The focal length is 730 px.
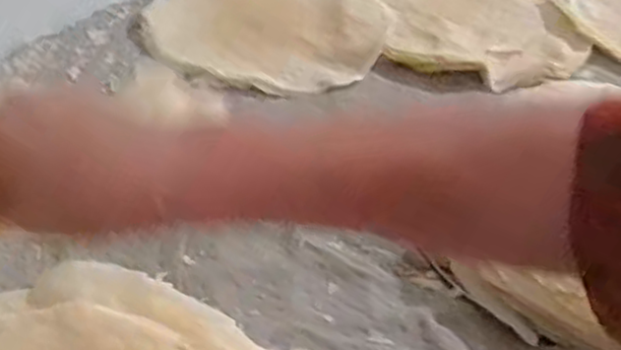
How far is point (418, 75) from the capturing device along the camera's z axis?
43.98 inches

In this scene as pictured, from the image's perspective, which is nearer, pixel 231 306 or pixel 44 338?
pixel 44 338

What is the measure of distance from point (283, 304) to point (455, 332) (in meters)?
0.175

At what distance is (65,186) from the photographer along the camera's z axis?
0.329 meters

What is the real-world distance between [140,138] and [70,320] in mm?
421

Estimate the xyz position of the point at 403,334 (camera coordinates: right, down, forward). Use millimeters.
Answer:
(91, 164, 759)

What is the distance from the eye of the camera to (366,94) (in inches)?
42.11

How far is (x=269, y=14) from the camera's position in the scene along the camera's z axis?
1201 millimetres

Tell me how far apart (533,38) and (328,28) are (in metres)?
0.315

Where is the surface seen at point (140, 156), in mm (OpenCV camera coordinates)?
(-81, -9, 341)

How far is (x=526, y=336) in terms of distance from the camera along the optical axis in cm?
77.0

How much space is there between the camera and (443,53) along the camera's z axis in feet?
3.695

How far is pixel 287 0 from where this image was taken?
4.078 ft

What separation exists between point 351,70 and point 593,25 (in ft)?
1.337

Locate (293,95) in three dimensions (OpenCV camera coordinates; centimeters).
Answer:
(-2.9, -11.2, 107.8)

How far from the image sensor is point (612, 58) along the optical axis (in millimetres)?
1200

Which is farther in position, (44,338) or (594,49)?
(594,49)

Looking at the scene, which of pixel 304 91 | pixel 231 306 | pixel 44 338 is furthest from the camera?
pixel 304 91

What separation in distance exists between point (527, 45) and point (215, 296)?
68.9 centimetres

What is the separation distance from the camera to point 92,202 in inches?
13.12

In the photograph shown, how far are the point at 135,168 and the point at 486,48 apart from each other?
0.928m

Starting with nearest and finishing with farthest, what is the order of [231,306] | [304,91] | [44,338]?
1. [44,338]
2. [231,306]
3. [304,91]
